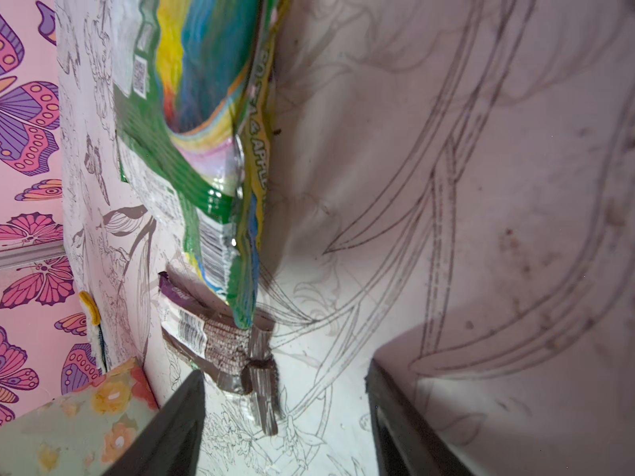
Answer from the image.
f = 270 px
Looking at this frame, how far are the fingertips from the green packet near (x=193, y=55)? Roughly 10.2 cm.
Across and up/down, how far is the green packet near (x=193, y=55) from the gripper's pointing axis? 2.5 cm to the left, 9.5 cm up.
